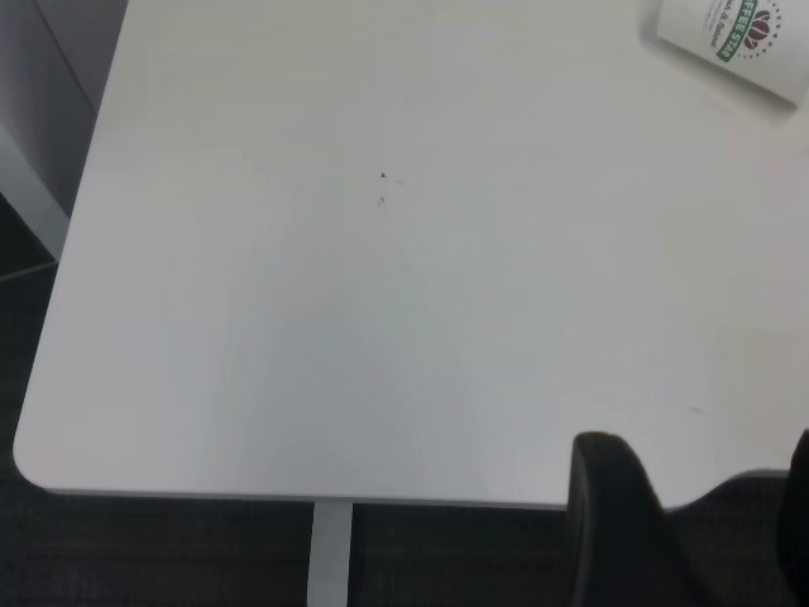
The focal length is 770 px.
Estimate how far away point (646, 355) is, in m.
0.501
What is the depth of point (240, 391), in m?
0.488
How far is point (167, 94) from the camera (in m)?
0.586
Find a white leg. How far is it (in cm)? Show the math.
Position in the image: (331, 557)
Opposite edges: (310, 553), (349, 555)
Span in pixels = sqrt((349 - 310)**2 + (555 - 553)**2) = 39 px
Physical span ~ 6.0 cm
Depth = focal length * physical span / span in pixels = 770 * 6.0 / 39 = 118.5 cm
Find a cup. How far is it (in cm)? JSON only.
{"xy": [746, 38], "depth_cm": 54.4}
